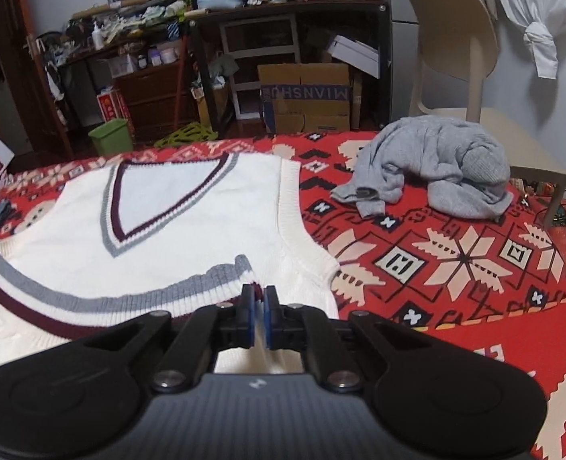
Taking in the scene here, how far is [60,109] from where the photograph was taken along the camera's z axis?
5.013 ft

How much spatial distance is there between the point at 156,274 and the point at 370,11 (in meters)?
1.55

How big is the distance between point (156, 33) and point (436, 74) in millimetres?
1535

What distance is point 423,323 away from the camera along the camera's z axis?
0.19m

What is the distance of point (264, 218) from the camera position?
0.939ft

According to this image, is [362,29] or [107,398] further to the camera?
[362,29]

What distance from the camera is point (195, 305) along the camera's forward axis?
21.5 cm

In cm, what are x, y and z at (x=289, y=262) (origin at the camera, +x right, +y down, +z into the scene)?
(0.6, 2.7, 24.4)

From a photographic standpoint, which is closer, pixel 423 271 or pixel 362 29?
pixel 423 271

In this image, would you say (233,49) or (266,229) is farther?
(233,49)

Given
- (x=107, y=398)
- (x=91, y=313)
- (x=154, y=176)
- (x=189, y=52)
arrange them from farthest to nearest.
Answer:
(x=189, y=52) > (x=154, y=176) > (x=91, y=313) > (x=107, y=398)

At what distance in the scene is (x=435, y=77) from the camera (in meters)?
1.19

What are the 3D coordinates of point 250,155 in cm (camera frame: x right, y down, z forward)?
(-4.3, -9.8, 38.3)

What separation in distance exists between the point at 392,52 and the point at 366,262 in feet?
4.45

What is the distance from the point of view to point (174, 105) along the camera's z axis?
1542 millimetres

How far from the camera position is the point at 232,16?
1167mm

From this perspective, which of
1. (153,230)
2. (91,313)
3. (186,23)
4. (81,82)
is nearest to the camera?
(91,313)

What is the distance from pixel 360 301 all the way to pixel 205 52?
154.9cm

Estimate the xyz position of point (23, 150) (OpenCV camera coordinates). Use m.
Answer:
(-2.622, -0.796, 2.103)

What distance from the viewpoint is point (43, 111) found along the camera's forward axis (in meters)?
1.57

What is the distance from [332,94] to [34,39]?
1.97 m

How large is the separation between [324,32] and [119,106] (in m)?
1.40

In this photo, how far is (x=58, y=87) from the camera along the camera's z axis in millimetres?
1409
